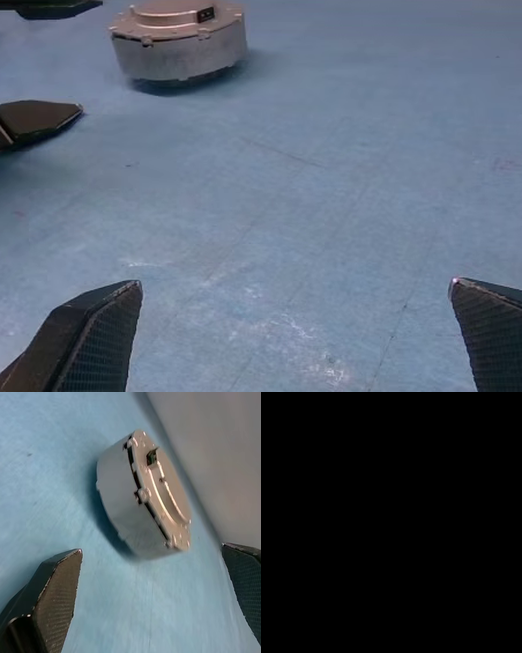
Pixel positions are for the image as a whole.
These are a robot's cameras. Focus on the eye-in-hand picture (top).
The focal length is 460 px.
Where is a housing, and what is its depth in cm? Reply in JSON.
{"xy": [178, 42], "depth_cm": 29.8}
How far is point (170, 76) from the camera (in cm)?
31.5
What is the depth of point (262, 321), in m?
0.176
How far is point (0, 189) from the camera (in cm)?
24.9
